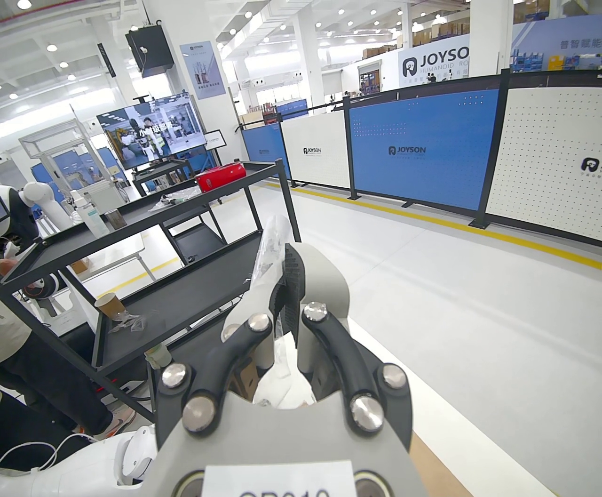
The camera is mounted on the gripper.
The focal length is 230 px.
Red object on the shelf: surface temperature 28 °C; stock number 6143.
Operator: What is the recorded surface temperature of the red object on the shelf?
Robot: 28 °C
Operator: Let me know the depth of the surface at (366, 211). (Unit: feet)
Robot: Approx. 8.4 feet.
Operator: Distance of the surface at (302, 18) from the lens? (Unit: feet)
Robot: Approx. 13.5 feet.
Operator: camera to the big screen at pixel (150, 129) distance pls
(Unit: feet)
Robot: Approx. 10.3 feet.
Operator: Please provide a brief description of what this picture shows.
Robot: A robotic gripper is seen from above in a bright indoor facility, with black shelving and a display screen on the left and blue and white partition panels on the right.
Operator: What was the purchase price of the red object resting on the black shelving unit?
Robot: The photo cannot show its price.
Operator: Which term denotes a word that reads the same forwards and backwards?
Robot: A palindrome.
